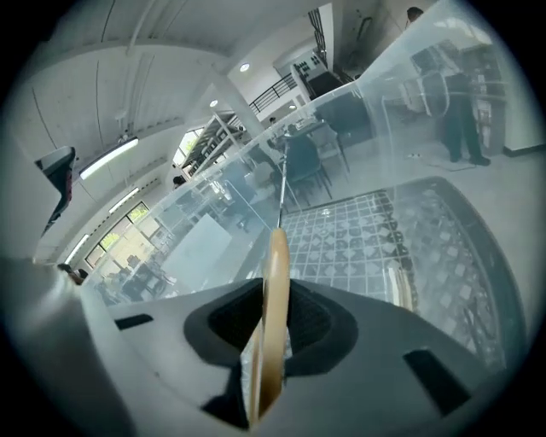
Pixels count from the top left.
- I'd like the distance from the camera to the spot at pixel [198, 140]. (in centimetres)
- 209.3 centimetres
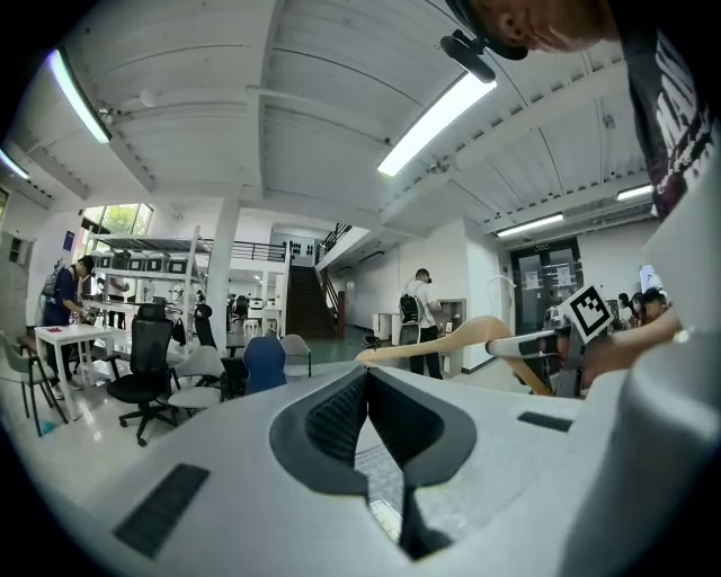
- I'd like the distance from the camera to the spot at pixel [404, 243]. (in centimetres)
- 408.6 centimetres
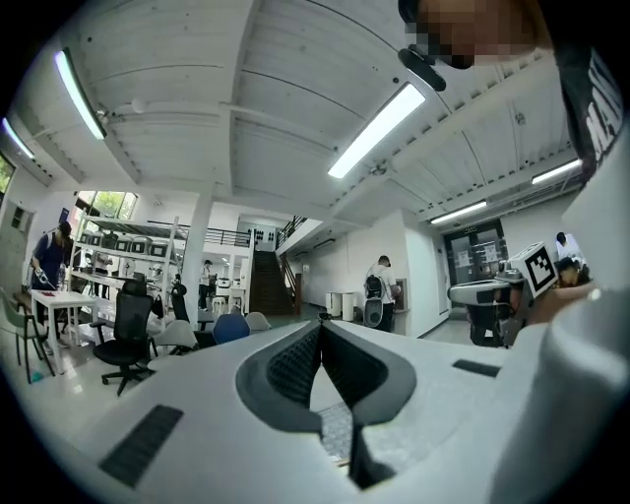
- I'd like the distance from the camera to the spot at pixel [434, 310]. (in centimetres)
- 286.8 centimetres
